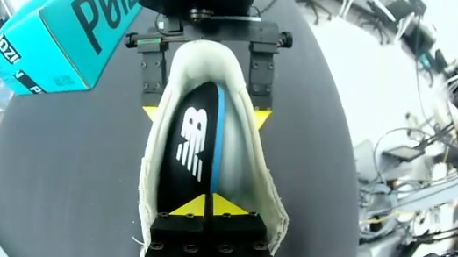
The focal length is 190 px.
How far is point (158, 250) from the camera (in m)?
0.066
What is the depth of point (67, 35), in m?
0.165
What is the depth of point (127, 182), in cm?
18.4
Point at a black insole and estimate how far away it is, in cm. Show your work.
Position in the image: (185, 176)
Endpoints: (166, 145), (213, 150)
Apparent size = √((213 − 166)² + (150 − 145)²) = 47 px
Actual size ≈ 3.4 cm
Distance = focal length × actual size / apparent size = 190 × 3.4 / 47 = 13.7 cm
